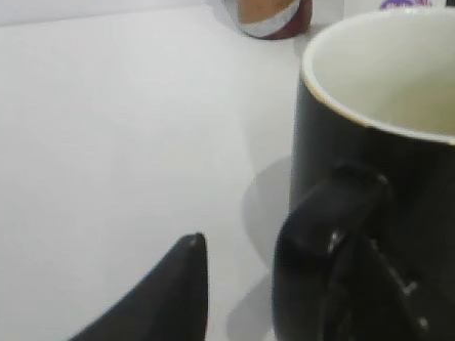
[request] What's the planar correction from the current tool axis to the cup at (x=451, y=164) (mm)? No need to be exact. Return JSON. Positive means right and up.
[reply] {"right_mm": 39, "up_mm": 29}
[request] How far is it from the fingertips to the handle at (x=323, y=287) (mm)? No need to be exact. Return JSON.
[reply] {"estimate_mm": 14}
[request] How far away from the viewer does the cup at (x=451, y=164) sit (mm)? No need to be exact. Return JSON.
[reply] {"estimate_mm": 113}
